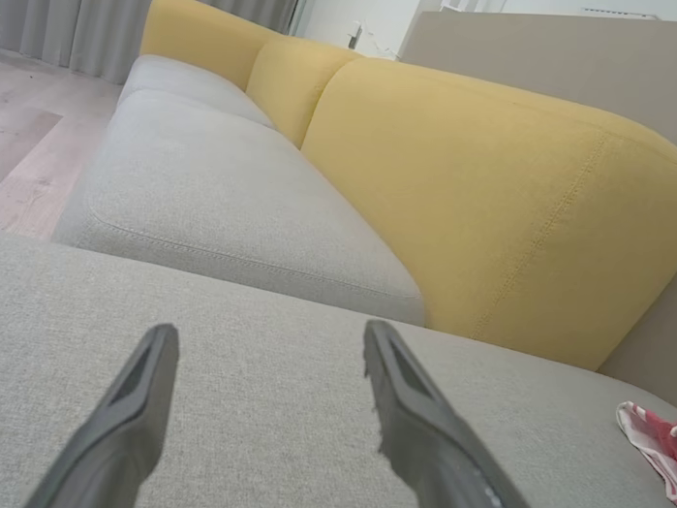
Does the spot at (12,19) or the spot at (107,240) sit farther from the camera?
The spot at (12,19).

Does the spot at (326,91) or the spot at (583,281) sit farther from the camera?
The spot at (326,91).

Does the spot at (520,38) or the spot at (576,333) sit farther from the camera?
The spot at (520,38).

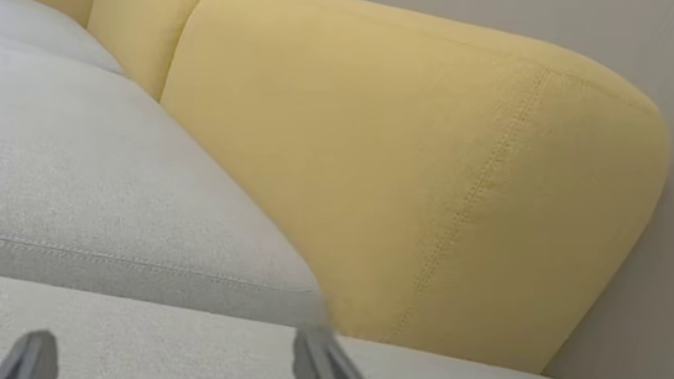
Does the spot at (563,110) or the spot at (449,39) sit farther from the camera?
The spot at (449,39).

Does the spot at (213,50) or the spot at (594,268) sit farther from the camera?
The spot at (213,50).

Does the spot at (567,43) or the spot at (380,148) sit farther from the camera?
The spot at (567,43).

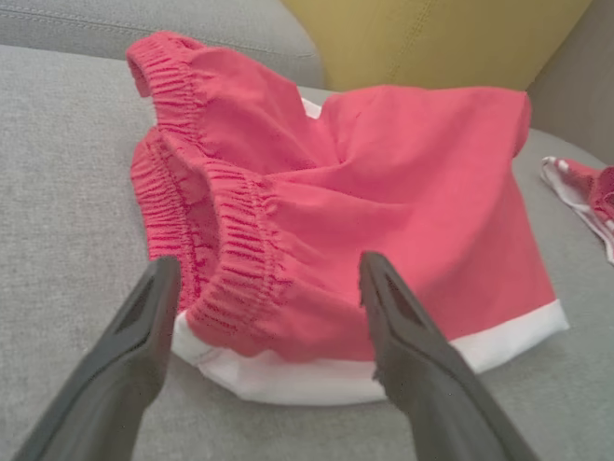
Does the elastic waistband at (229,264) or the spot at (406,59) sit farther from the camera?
The spot at (406,59).

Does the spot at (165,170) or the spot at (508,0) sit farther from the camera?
The spot at (508,0).

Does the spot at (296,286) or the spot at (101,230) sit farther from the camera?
The spot at (101,230).

